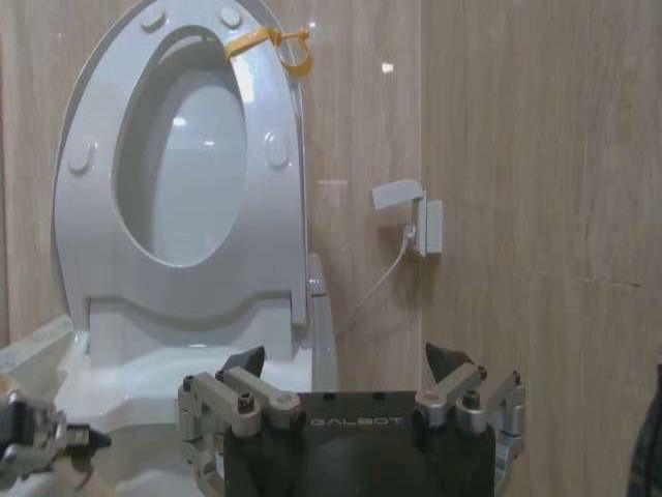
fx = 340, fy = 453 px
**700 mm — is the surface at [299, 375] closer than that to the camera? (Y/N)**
Y.

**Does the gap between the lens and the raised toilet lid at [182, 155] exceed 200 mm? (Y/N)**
Y.

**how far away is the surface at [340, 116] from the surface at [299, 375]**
I'd say 535 mm.

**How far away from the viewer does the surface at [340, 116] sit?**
Close to 853 mm.

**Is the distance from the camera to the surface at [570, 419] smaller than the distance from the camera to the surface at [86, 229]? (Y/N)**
Y.

